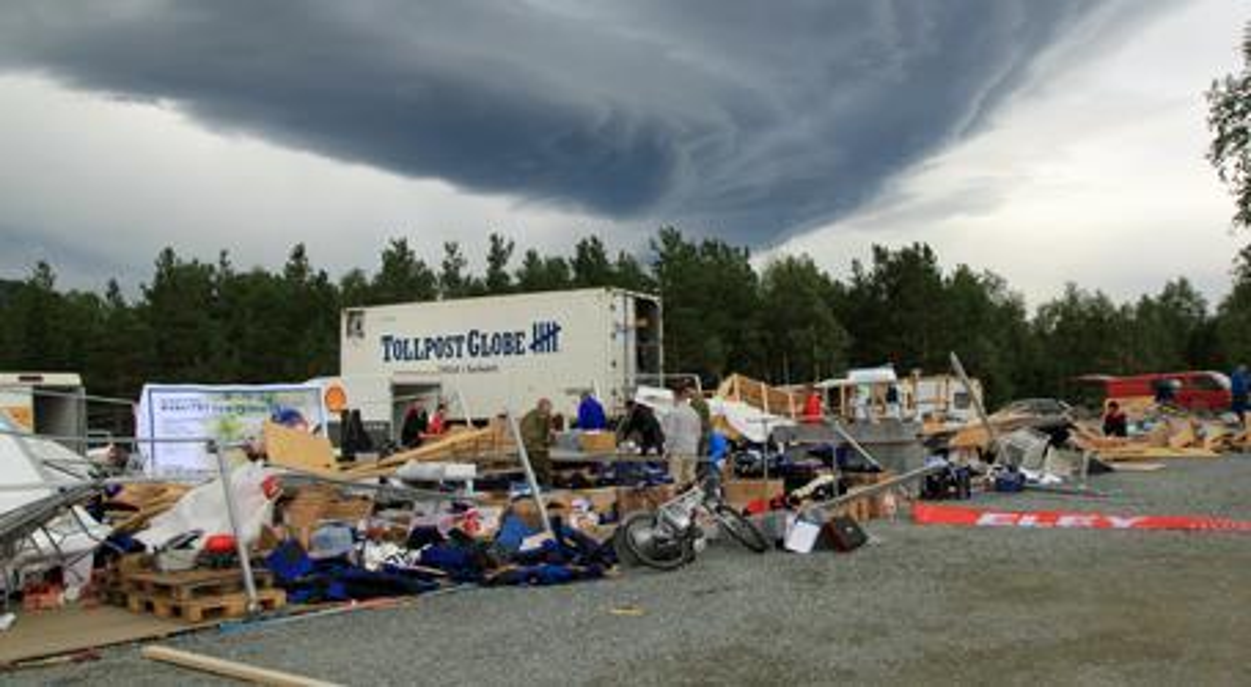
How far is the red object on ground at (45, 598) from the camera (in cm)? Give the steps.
Edges: (22, 599), (63, 596)
True size ≈ 35.0 cm
Size in the image = sqrt((63 - 22)^2 + (599 - 596)^2) = 41 px
Focal length ≈ 1150 px
Distance = focal length * true size / size in the image = 1150 * 35.0 / 41 = 981.7 cm
